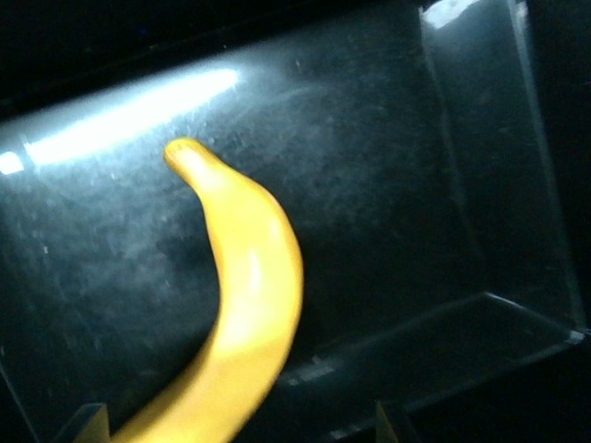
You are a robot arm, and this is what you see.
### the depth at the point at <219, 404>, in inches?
7.7 inches

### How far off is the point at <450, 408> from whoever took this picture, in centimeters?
24.7 centimeters

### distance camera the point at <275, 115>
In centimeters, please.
22.3 centimeters

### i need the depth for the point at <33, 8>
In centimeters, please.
14.0 centimeters

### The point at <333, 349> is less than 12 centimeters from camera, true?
no

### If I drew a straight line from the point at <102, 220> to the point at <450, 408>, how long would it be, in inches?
8.1 inches

